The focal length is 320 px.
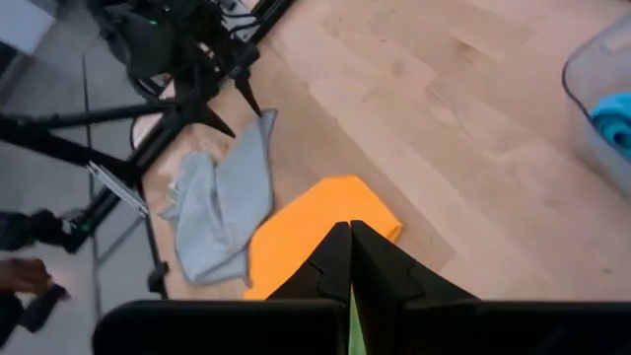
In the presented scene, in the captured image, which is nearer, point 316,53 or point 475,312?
point 475,312

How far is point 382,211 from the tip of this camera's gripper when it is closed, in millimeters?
284

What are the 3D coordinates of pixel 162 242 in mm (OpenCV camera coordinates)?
(-302, 123, 621)

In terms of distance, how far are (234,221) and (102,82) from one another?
3.75 metres

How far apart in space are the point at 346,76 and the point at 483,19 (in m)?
0.20

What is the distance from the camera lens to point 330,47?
538mm

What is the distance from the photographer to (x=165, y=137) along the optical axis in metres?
0.71

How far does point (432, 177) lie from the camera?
1.229 ft

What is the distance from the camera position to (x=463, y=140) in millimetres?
368

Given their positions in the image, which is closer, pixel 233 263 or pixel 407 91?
pixel 407 91

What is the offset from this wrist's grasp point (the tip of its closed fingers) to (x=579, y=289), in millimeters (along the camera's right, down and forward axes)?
(215, 76, 162)

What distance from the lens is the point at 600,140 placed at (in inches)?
10.59

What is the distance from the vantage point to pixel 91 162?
0.66m

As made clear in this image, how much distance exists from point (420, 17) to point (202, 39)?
1.276 ft

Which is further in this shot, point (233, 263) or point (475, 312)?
point (233, 263)

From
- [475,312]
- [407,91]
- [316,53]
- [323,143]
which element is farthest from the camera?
[316,53]

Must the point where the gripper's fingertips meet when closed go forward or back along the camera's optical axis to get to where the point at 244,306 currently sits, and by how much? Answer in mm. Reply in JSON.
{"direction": "back", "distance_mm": 74}

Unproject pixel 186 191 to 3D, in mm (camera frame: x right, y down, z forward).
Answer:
(-231, 23, 567)

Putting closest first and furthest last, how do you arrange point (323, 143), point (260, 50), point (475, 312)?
point (475, 312) → point (323, 143) → point (260, 50)

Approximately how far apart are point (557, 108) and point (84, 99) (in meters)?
4.26

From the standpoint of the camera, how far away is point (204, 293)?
0.51m

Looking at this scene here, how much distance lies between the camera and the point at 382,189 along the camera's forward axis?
404 mm

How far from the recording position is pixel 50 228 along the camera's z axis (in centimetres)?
74.1

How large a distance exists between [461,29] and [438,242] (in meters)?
0.28

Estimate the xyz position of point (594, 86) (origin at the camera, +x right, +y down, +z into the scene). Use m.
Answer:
(0.275, -0.092, 0.314)

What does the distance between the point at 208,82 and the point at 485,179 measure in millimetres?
361

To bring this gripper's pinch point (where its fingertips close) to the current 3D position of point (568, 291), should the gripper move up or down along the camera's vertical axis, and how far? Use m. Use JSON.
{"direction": "down", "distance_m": 0.079}
